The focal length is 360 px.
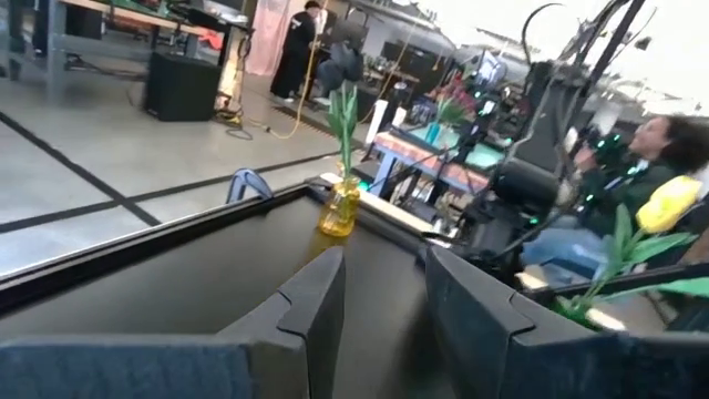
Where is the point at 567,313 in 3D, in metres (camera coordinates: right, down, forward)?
(0.342, 0.179, 0.577)

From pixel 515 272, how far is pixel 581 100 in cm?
25.5

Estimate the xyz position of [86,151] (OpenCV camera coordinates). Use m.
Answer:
(-1.802, -0.342, 2.371)

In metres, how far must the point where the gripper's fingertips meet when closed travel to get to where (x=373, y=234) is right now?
0.635

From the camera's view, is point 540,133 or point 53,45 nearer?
point 540,133

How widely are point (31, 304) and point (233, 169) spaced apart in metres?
2.698

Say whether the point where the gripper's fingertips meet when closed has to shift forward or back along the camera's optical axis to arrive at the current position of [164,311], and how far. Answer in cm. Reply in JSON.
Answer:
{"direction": "forward", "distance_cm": 28.3}

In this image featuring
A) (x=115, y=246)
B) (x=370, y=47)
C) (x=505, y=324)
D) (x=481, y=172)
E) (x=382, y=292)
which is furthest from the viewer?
(x=370, y=47)

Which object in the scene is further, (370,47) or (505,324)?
(370,47)

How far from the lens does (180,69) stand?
10.505 ft

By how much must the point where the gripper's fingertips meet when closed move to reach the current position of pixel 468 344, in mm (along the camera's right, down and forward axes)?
(13, 11, -34)

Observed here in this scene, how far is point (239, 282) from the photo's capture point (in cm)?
47.7

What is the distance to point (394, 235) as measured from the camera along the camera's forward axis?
0.751 meters

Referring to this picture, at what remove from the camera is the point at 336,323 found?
0.272 ft

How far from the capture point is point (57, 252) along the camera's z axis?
1.518 metres

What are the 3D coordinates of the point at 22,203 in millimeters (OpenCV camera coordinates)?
(-1606, 4, 1707)

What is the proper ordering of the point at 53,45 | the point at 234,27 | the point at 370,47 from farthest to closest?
1. the point at 370,47
2. the point at 234,27
3. the point at 53,45

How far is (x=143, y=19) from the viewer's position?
287.6 cm

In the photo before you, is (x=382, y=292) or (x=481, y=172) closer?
(x=382, y=292)

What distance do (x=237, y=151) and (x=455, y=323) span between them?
11.266 feet

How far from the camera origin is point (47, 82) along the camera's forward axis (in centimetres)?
277.7

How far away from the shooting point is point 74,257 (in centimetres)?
39.4

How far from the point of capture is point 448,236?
0.781 meters

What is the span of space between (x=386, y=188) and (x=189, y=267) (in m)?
1.625

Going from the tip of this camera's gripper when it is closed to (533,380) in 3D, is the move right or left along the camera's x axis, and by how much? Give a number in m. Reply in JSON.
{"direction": "right", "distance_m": 0.017}

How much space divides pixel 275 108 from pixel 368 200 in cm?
471.7

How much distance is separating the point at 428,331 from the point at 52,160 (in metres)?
2.547
